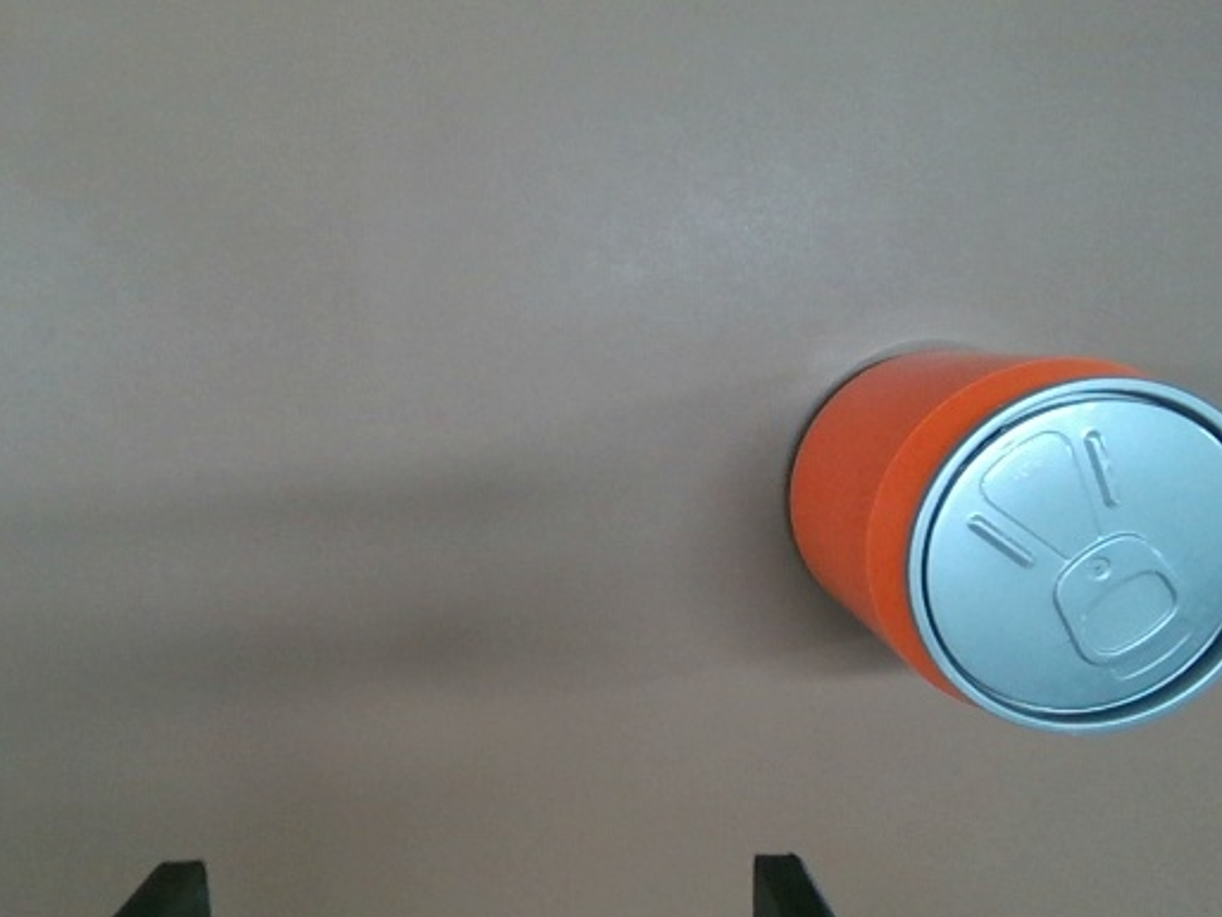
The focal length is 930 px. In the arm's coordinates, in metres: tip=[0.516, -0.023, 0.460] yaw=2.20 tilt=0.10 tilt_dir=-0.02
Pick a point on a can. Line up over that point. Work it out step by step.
Can: at (1049, 529)
Spot straight below the gripper: (563, 487)
Offset right in the picture ≈ 0.225 m
Offset up in the picture ≈ 0.009 m, ignoring height (the point only appears below the landing spot because of the viewpoint)
Picture right, in the arm's axes = (cos(yaw), sin(yaw)) = (cos(2.20), sin(2.20)) = (-0.589, 0.808)
Picture up, in the arm's axes = (-sin(yaw), cos(yaw)) = (-0.808, -0.589)
Move = offset right × picture right + offset up × picture up = 0.225 × (-0.589, 0.808) + 0.009 × (-0.808, -0.589) = (-0.140, 0.176) m
New position = tip + move = (0.516, -0.023) + (-0.140, 0.176) = (0.376, 0.153) m
Distance to move = √((-0.140)² + 0.176²) = 0.225 m
Lined up before the move (within 0.02 m)? 0.225 ≥ 0.02, so no
